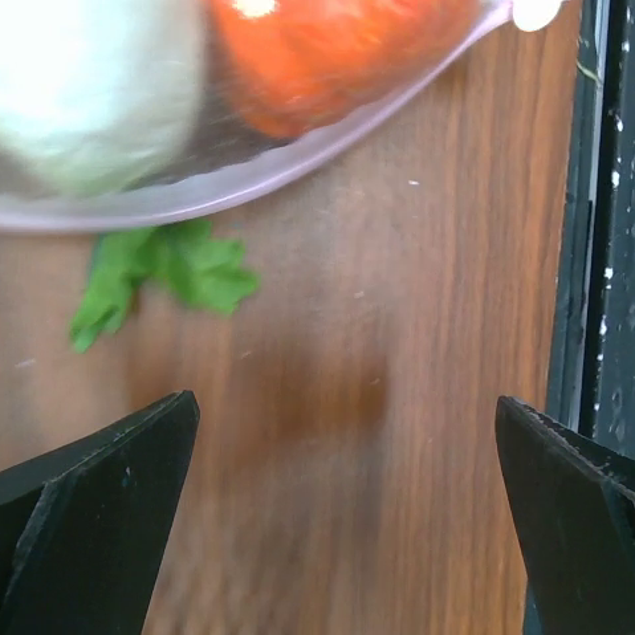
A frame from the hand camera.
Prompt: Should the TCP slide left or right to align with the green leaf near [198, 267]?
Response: Left.

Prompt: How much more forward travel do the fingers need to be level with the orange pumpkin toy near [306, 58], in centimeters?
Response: 3.9 cm.

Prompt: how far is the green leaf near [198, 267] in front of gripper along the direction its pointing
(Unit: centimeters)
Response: 5.5 cm.

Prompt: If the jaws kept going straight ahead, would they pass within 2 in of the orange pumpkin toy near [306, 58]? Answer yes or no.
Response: No.

